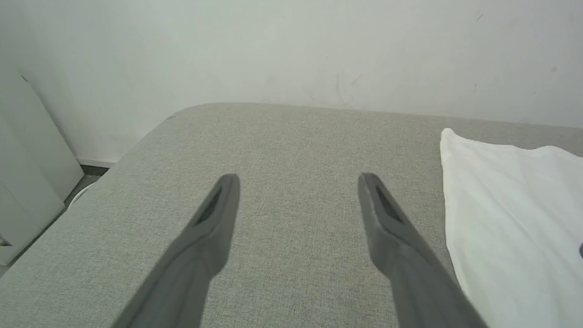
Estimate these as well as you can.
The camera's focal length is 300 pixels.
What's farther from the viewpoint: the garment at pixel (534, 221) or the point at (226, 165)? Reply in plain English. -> The point at (226, 165) is further.
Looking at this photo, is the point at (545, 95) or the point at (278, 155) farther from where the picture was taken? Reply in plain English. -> The point at (545, 95) is the more distant one.
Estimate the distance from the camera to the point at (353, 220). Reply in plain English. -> Approximately 29 cm.
